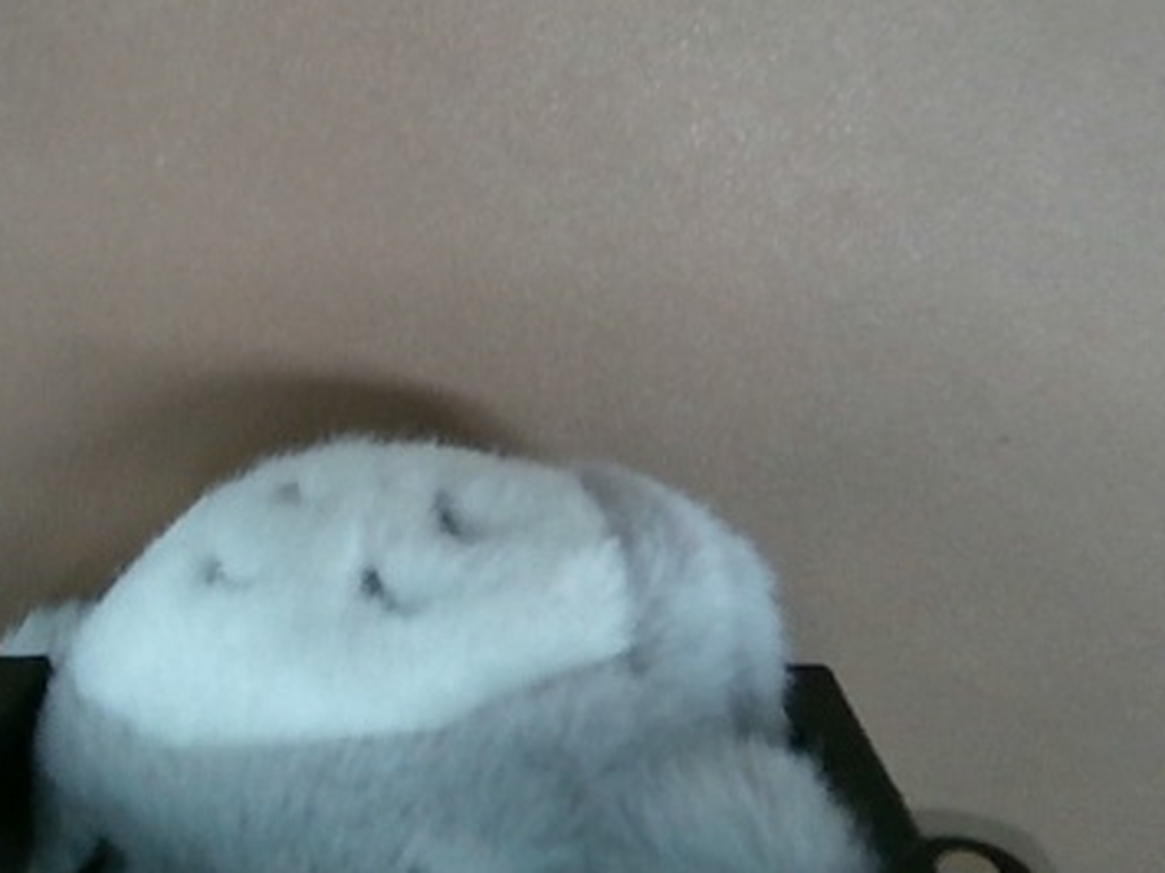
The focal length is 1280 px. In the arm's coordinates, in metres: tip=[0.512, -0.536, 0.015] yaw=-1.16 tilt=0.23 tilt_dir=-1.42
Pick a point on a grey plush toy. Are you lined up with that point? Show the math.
Grey plush toy: pixel (418, 776)
Where the gripper would land: (409, 741)
Offset right in the picture ≈ -0.005 m
Offset up in the picture ≈ 0.021 m, ignoring height (the point only appears below the landing spot because of the viewpoint)
Picture right, in the arm's axes = (cos(yaw), sin(yaw)) = (cos(-1.16), sin(-1.16)) = (0.399, -0.917)
Picture up, in the arm's axes = (-sin(yaw), cos(yaw)) = (0.917, 0.399)
Move = offset right · picture right + offset up · picture up = -0.005 · (0.399, -0.917) + 0.021 · (0.917, 0.399) = (0.017, 0.013) m
New position = tip + move = (0.512, -0.536) + (0.017, 0.013) = (0.529, -0.523) m
Length of the move = √(0.017² + 0.013²) = 0.021 m
Lined up (within 0.02 m)? 0.021 ≥ 0.02, so no
